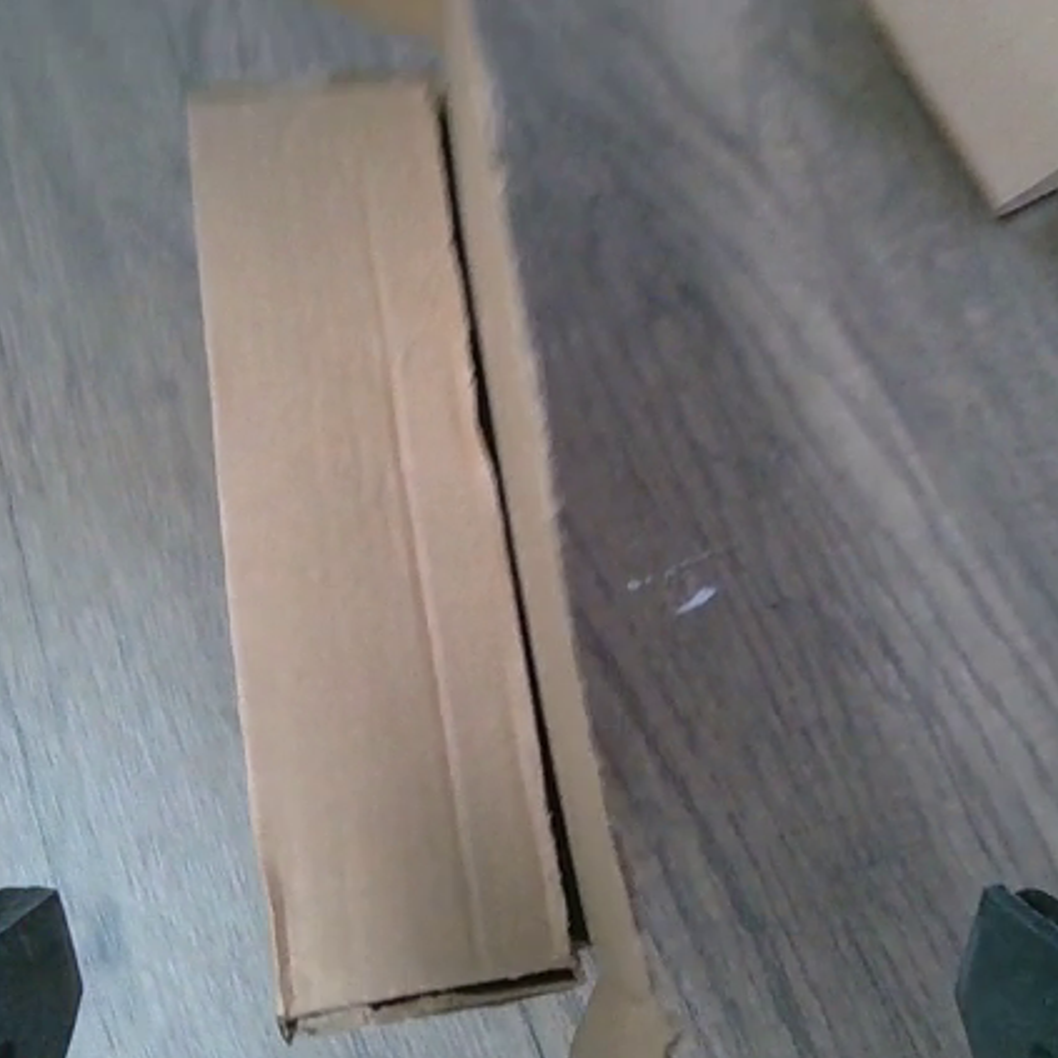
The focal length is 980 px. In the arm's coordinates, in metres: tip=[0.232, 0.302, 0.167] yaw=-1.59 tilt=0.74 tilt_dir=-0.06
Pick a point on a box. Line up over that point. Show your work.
Box: at (438, 856)
Where the gripper would land: (501, 929)
Gap right in the image ≈ -0.010 m
Gap up in the image ≈ 0.011 m
Image right, in the arm's axes = (cos(yaw), sin(yaw)) = (cos(-1.59), sin(-1.59)) = (-0.019, -1.000)
Image up, in the arm's axes = (-sin(yaw), cos(yaw)) = (1.000, -0.019)
Move = gap right · image right + gap up · image up = -0.010 · (-0.019, -1.000) + 0.011 · (1.000, -0.019) = (0.011, 0.010) m
New position = tip + move = (0.232, 0.302) + (0.011, 0.010) = (0.243, 0.312) m
Length of the move = √(0.011² + 0.010²) = 0.015 m
Lined up before moving (within 0.02 m)? 0.015 < 0.02, so yes
